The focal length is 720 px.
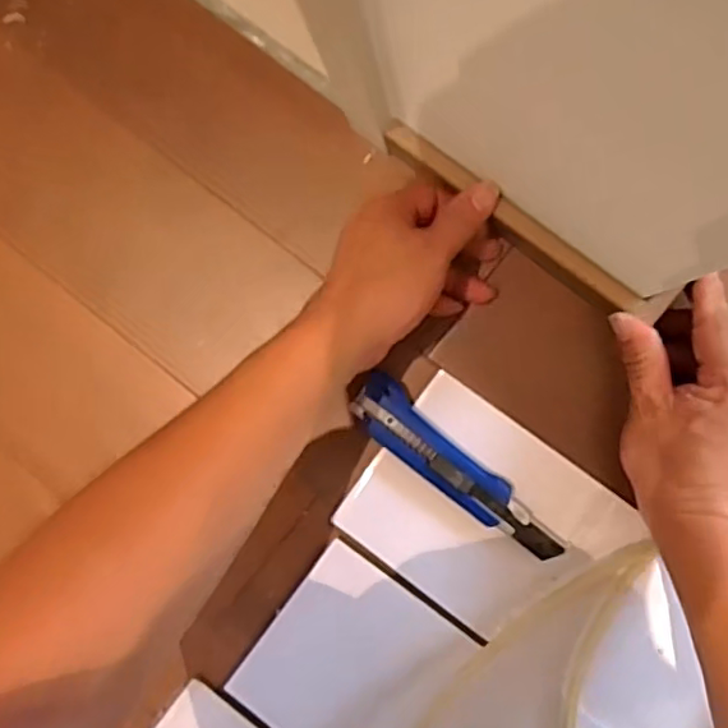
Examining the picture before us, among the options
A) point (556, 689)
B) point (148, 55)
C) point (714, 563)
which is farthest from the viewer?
point (148, 55)

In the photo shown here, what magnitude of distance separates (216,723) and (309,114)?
17.58 inches

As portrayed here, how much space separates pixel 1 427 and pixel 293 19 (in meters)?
0.378

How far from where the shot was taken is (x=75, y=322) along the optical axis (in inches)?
21.46

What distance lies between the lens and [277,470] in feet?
1.266

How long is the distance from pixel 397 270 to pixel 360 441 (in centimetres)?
14.5

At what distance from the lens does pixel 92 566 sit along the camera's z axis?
0.990 feet

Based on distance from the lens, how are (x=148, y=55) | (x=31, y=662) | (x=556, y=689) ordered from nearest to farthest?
(x=31, y=662)
(x=556, y=689)
(x=148, y=55)

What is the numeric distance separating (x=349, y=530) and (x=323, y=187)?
246 millimetres

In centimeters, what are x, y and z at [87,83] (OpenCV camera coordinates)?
(-21.1, -21.4, 55.0)

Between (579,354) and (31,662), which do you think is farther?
(579,354)

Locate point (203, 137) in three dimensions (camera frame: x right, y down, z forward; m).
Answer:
(-0.121, -0.171, 0.543)

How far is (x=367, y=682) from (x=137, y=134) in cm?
43.6

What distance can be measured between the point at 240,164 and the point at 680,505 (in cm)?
37.8

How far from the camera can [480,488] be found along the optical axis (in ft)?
1.572

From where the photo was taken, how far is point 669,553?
0.411 metres

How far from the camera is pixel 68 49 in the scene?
21.64 inches

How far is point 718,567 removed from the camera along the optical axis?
1.263 ft

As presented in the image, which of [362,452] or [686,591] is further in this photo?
[362,452]

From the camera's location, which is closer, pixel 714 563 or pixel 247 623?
pixel 714 563

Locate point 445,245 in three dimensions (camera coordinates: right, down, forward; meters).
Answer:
(0.048, -0.069, 0.423)

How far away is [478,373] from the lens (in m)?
0.505

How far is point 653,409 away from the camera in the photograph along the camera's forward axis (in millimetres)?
426
